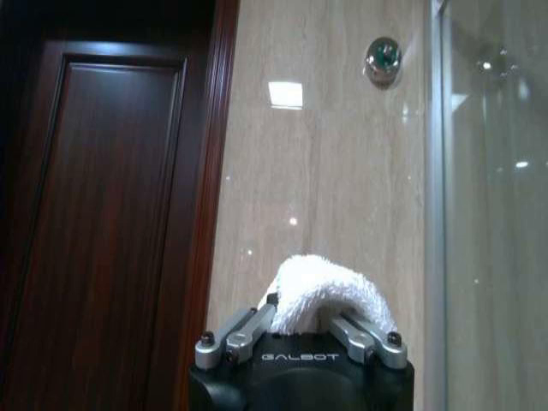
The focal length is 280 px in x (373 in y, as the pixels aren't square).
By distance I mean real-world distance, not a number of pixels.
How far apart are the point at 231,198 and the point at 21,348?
71.0cm

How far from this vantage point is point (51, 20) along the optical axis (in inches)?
37.28

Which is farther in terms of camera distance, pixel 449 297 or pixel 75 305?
pixel 75 305

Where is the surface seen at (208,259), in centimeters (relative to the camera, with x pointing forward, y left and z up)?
(66.7, 16.5, -9.0)

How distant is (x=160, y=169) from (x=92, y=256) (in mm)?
281

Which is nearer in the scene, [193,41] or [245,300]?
[245,300]

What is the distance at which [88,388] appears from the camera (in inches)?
29.91

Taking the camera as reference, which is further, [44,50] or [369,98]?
[44,50]

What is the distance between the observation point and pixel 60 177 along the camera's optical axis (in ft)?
2.853

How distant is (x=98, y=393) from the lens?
755 mm

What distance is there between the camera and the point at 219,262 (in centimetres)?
68.2

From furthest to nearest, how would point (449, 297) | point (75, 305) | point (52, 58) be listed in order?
1. point (52, 58)
2. point (75, 305)
3. point (449, 297)

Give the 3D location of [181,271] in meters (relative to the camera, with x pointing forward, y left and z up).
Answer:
(0.785, 0.272, -0.134)

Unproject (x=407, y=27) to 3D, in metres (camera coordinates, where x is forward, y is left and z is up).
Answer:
(0.727, -0.343, 0.358)

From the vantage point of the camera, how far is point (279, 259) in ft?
2.188

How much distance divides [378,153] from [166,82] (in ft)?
2.183

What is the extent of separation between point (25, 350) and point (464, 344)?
3.742 ft

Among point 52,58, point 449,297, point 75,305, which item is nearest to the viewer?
point 449,297

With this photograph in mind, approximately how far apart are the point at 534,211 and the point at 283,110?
20.47 inches

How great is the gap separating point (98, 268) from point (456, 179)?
0.975m

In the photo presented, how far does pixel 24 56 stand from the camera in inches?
36.33

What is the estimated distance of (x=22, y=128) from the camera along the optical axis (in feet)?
2.943

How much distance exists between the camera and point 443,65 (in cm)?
67.3
